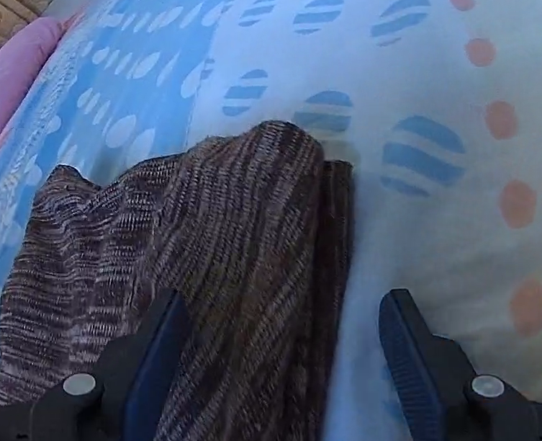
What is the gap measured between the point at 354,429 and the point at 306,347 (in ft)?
0.086

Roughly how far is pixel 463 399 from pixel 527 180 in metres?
0.064

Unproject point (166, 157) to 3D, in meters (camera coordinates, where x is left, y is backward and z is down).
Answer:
(0.043, -0.178, -0.026)

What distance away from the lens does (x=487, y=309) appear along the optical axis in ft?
0.319

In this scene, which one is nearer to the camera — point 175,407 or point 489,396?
point 489,396

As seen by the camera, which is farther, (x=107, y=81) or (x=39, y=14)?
(x=39, y=14)

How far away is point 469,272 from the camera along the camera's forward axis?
0.345 feet

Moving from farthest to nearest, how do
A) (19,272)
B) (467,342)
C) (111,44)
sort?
(111,44)
(19,272)
(467,342)

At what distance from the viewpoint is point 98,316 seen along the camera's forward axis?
163 millimetres

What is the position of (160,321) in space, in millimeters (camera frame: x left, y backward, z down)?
(27, -104, 25)

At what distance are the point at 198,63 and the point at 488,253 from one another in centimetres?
22.4

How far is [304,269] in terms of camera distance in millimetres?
123

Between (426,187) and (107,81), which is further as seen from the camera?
(107,81)

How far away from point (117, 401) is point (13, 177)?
21.94 inches

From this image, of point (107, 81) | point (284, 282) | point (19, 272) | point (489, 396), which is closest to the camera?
point (489, 396)

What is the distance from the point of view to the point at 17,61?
1.033 meters

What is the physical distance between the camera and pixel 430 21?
15.4 cm

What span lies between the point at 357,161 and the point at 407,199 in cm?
2.6

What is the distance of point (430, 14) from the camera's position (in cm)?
15.6

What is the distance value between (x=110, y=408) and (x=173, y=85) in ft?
0.801

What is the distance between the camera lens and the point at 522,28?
4.87 inches

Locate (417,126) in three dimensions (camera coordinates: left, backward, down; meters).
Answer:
(-0.048, -0.136, -0.030)

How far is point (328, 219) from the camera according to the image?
0.135m
